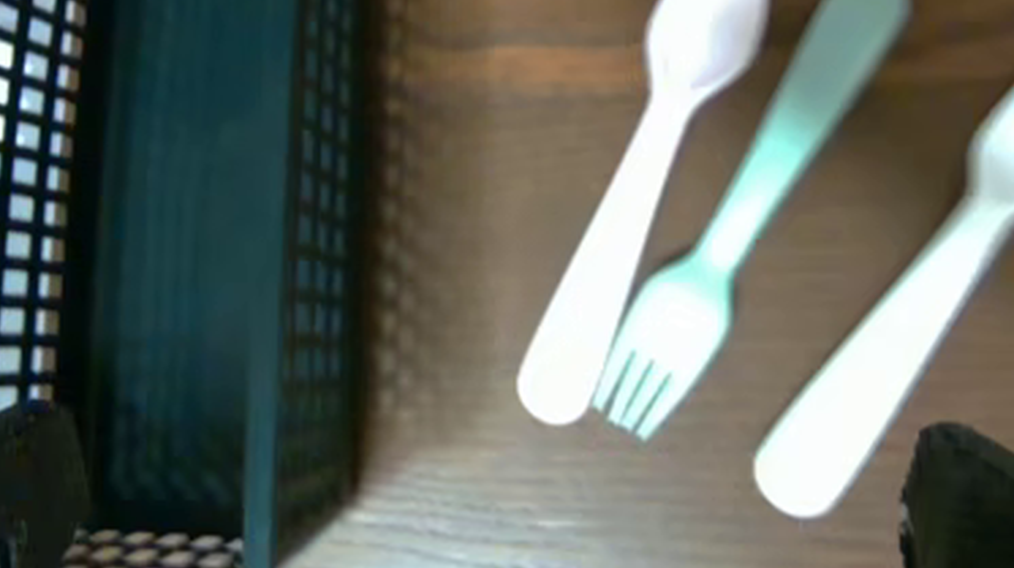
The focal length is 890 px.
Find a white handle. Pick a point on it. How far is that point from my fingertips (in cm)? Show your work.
Where the fingertips would meet: pixel (484, 483), depth ≈ 9.5 cm
White handle: pixel (816, 447), depth ≈ 25.2 cm
Forward = object depth - fingertip depth = 25.2 - 9.5 = 15.7 cm
Right of the fingertips ≈ 9.5 cm
Down from the fingertips ≈ 4.8 cm
Total distance = sqrt(forward^2 + right^2 + down^2) = sqrt(15.7^2 + 9.5^2 + 4.8^2) = 19.0 cm
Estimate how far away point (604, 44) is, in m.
0.29
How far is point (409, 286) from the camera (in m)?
0.29
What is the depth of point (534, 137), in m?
0.29
